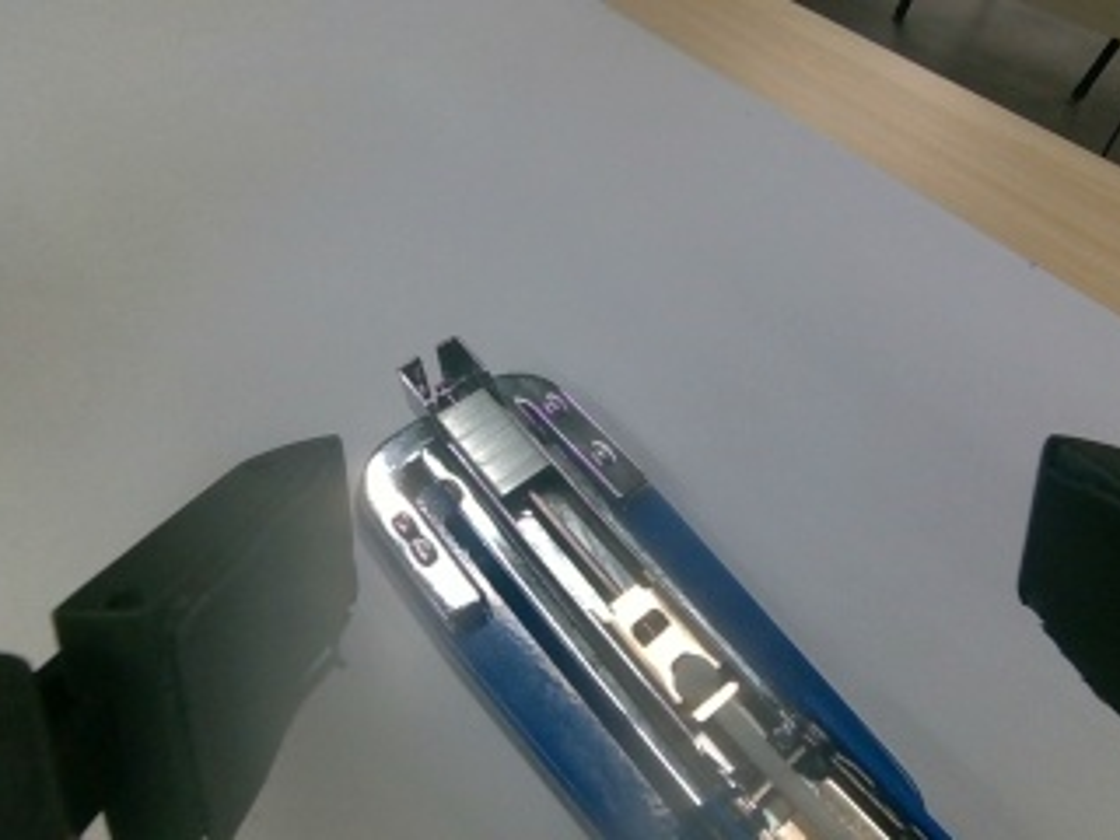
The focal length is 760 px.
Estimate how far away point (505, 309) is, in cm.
21.9
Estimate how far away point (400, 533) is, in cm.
16.2
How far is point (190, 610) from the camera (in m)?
0.06
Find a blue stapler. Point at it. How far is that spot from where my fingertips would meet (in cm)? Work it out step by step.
Where the fingertips would meet: at (678, 463), depth ≈ 11.2 cm
Blue stapler: at (694, 740), depth ≈ 12.4 cm
Forward = object depth − fingertip depth = 12.4 − 11.2 = 1.2 cm
Right of the fingertips ≈ 0.4 cm
Down from the fingertips ≈ 4.6 cm
Distance = √(forward² + right² + down²) = √(1.2² + 0.4² + 4.6²) = 4.8 cm
